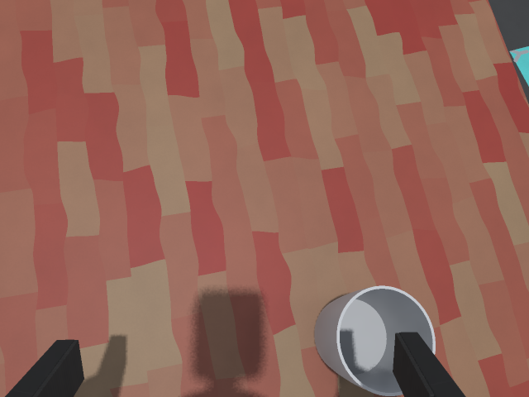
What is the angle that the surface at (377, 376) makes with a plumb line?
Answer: 5 deg
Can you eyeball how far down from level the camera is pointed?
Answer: 71 deg
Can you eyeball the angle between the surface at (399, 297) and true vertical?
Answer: 2 deg
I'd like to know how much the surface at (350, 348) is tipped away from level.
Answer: 0 deg
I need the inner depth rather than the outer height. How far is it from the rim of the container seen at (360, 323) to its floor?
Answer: 4.3 cm
